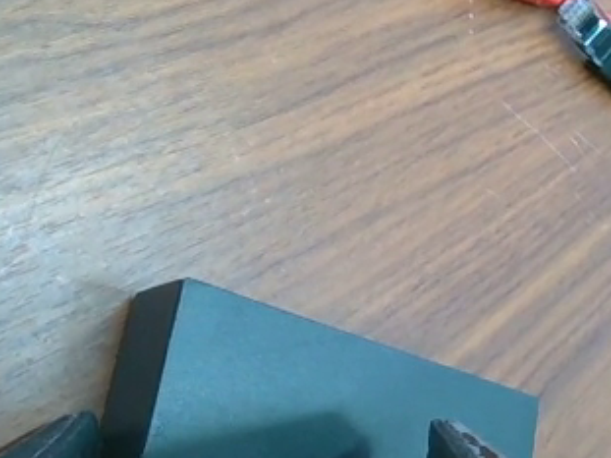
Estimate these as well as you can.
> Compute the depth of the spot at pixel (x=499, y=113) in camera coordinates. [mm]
236 mm.
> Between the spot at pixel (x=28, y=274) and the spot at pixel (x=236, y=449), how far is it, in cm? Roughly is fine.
5 cm.
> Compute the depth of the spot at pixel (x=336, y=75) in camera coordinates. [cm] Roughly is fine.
20 cm.
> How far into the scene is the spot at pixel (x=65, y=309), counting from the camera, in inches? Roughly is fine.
6 in.
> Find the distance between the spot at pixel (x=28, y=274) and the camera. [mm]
150 mm.
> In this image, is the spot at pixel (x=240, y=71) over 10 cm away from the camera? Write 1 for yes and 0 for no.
1
